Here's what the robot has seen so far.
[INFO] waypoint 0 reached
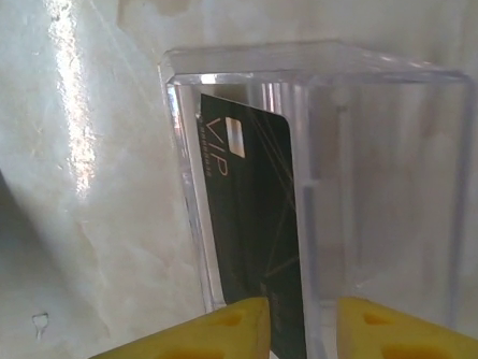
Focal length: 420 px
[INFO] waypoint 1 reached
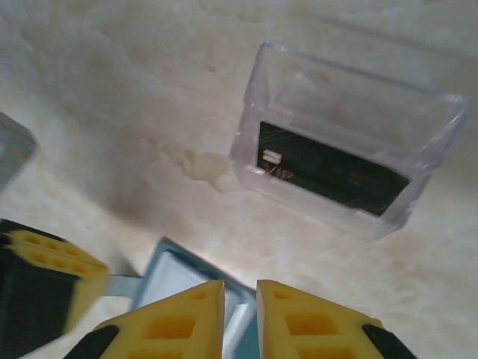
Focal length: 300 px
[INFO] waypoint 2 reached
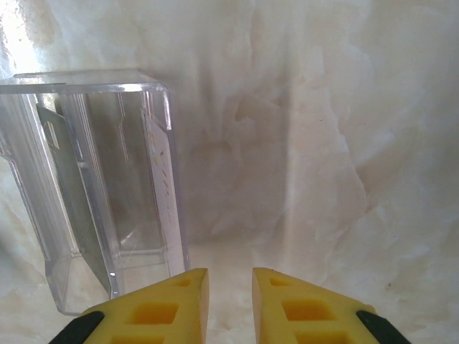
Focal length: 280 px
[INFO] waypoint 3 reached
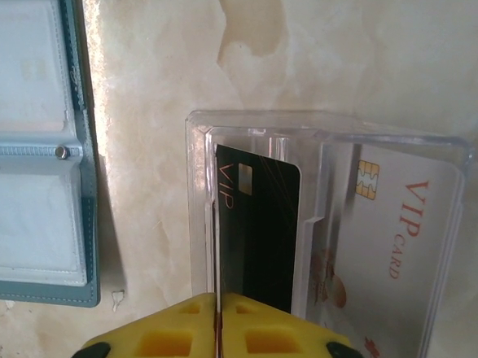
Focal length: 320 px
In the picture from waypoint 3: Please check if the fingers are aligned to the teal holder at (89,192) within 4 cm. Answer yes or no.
No.

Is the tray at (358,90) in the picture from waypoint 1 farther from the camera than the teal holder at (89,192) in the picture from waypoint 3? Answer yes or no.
Yes.

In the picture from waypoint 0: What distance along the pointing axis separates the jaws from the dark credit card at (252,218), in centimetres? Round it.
4 cm.

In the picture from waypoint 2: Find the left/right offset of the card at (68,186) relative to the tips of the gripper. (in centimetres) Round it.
Left: 9 cm.

